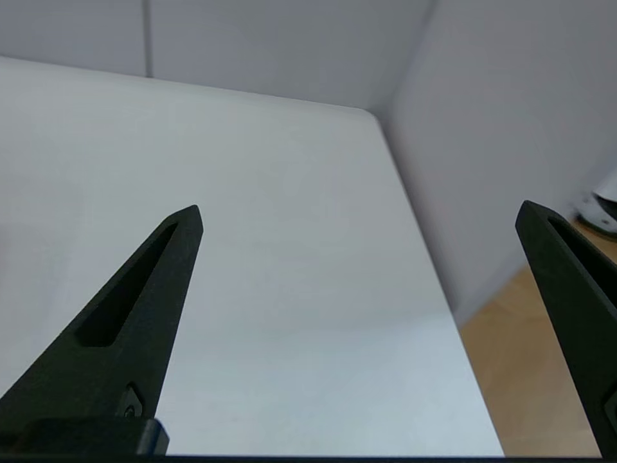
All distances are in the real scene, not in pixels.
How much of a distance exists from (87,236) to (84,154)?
0.13m

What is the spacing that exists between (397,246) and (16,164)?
0.44 metres

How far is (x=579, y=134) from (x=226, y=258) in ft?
1.15

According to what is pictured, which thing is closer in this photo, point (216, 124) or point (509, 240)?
point (509, 240)

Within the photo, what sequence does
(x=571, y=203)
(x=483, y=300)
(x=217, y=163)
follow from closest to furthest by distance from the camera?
(x=571, y=203)
(x=483, y=300)
(x=217, y=163)

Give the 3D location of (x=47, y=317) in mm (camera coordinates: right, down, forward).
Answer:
(-220, 73, 353)

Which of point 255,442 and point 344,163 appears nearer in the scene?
point 255,442

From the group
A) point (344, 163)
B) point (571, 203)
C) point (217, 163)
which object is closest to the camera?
point (571, 203)

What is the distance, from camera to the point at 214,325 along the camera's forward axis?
383mm

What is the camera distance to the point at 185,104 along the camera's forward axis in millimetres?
615

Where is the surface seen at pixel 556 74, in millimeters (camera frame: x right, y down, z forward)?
(232, -147, 379)

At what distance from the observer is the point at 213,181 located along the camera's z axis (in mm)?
516

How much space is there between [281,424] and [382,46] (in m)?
0.55

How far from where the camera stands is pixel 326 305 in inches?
16.84

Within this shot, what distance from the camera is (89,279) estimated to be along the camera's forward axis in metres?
0.39

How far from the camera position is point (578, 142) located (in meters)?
0.35

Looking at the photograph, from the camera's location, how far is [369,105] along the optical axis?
2.343 feet

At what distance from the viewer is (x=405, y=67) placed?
0.67 m

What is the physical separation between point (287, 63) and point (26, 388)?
63.8 cm

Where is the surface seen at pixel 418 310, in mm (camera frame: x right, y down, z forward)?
(121, 86, 452)

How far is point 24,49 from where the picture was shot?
58.4 centimetres

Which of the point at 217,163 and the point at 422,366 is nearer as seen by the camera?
the point at 422,366

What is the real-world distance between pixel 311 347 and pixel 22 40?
570mm
